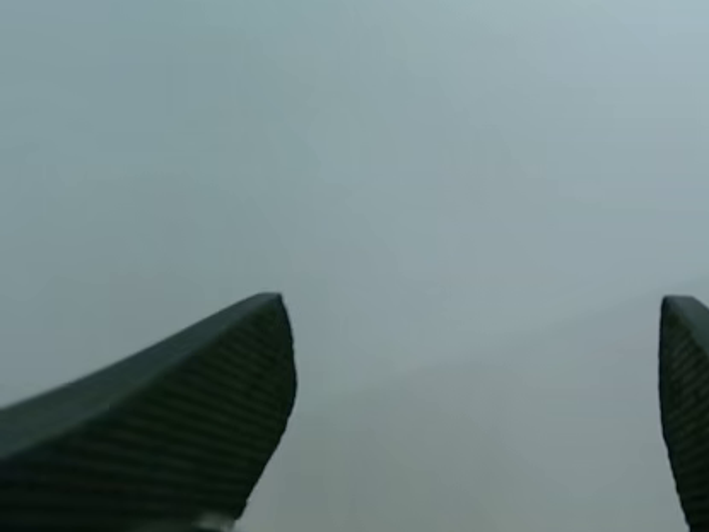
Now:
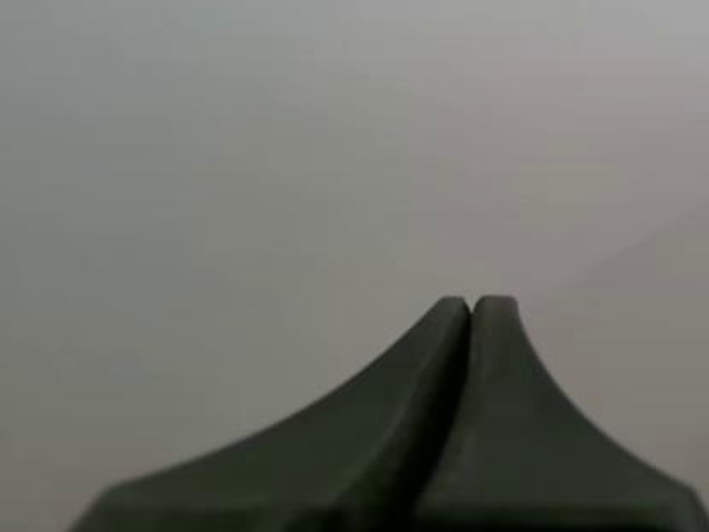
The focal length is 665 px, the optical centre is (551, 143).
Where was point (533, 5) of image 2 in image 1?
out of view
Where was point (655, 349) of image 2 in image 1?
out of view
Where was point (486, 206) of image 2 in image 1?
[575, 173]
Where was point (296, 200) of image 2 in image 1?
[316, 123]
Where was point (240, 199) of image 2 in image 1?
[240, 108]
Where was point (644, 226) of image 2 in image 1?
out of view
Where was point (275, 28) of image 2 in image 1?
out of view
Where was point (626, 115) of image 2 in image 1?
out of view
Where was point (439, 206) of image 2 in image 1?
[511, 162]
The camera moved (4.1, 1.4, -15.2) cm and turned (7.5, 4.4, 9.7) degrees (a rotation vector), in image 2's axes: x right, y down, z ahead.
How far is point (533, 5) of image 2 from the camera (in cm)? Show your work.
Match in image 1: out of view, so can't triangulate
Depth ≈ 46.4 cm
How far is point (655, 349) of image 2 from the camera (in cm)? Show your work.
Match in image 1: out of view, so can't triangulate
Depth ≈ 55.8 cm
